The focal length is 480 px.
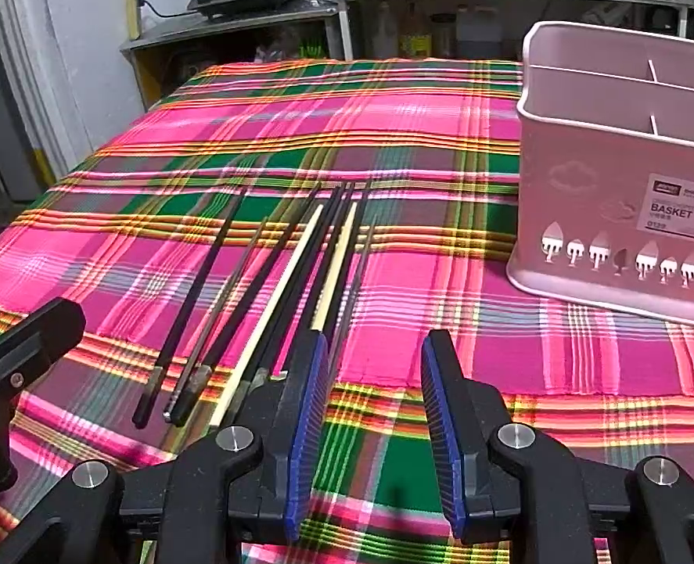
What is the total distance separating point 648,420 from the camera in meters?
0.190

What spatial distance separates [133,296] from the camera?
319 mm

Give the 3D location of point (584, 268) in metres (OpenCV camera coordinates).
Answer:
(0.132, -0.005, 0.248)

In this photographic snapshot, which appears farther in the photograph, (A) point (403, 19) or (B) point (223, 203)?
(A) point (403, 19)

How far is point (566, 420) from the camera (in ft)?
0.668

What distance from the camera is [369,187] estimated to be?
380 mm

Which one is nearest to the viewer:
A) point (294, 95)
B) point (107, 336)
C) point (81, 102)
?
point (107, 336)

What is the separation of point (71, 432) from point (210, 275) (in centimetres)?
14.4

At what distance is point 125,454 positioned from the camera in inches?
8.73

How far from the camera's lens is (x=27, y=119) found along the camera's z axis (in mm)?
1238

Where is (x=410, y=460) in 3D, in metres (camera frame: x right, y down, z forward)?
(0.027, 0.080, 0.204)

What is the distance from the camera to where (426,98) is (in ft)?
1.650

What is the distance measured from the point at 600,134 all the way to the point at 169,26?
1.557 m

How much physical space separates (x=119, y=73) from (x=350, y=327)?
4.798 feet

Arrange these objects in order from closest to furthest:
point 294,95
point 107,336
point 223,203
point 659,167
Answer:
1. point 659,167
2. point 107,336
3. point 223,203
4. point 294,95

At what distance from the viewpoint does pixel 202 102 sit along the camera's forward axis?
0.610 meters

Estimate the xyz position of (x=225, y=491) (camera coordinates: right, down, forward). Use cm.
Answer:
(-1.9, 3.4, 7.1)

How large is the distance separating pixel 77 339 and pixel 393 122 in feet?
1.240

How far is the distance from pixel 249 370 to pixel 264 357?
0.011 metres

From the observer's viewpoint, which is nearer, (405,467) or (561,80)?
(405,467)

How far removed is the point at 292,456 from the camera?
0.079 m

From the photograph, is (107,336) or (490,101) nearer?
(107,336)

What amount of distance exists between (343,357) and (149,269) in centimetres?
17.4
